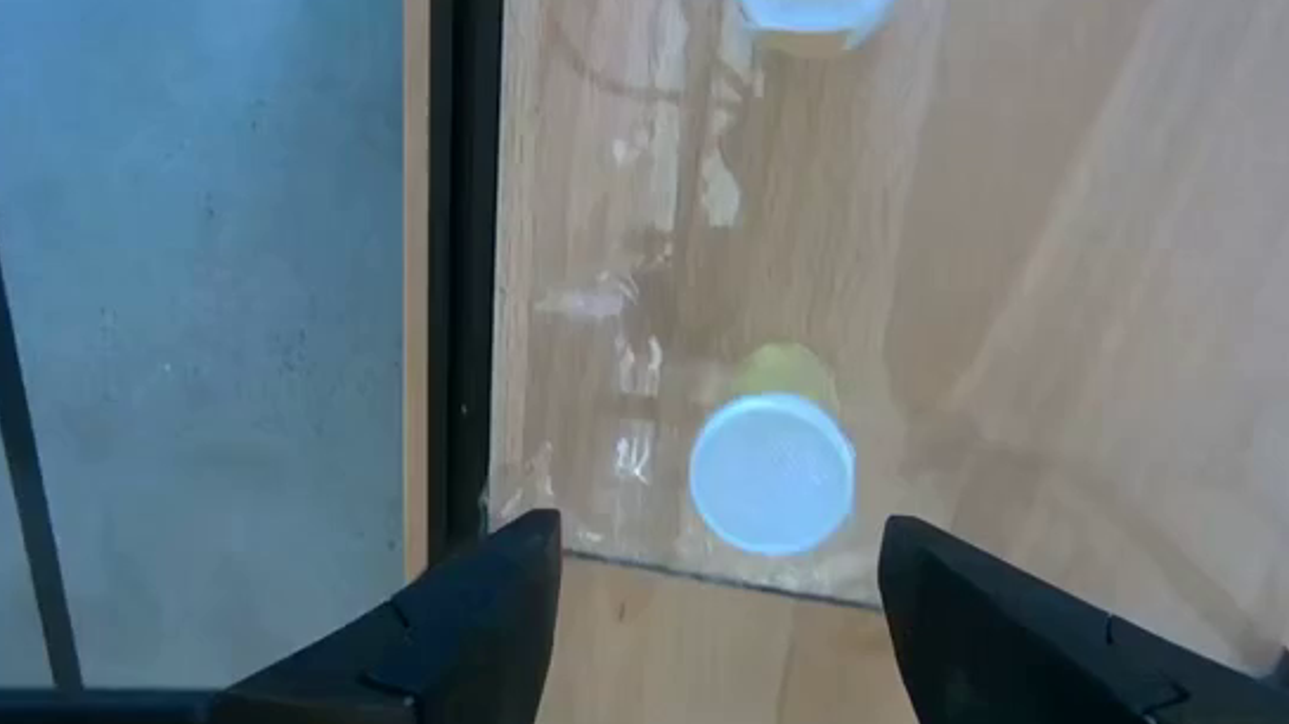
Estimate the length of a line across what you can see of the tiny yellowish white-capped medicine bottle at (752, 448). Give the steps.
Physical size: about 2.4 cm
Opposite edges: (694, 448), (852, 448)
Size in pixels = 852 - 694 = 158 px
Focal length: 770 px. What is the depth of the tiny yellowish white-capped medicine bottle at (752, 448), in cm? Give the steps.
Depth = focal length * physical size / size in pixels = 770 * 2.4 / 158 = 11.7 cm
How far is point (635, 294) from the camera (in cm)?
18.0
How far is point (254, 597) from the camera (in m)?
1.063
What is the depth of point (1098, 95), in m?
0.149
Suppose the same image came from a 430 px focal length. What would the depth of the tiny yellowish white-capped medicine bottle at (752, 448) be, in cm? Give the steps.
Depth = focal length * physical size / size in pixels = 430 * 2.4 / 158 = 6.5 cm
